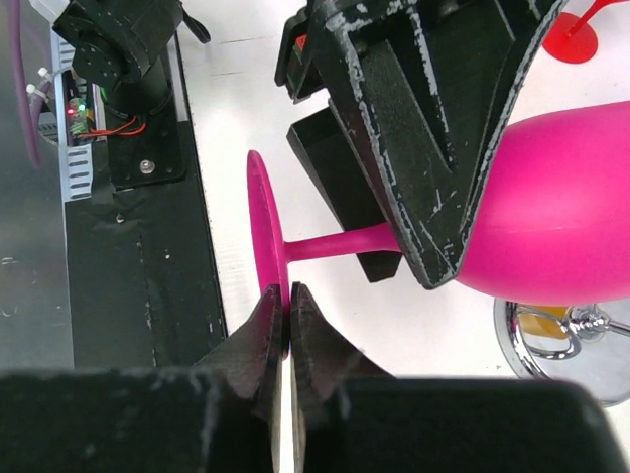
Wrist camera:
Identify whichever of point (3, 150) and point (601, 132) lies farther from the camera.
Point (3, 150).
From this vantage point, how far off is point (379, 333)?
0.396 m.
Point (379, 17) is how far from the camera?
0.121 m.
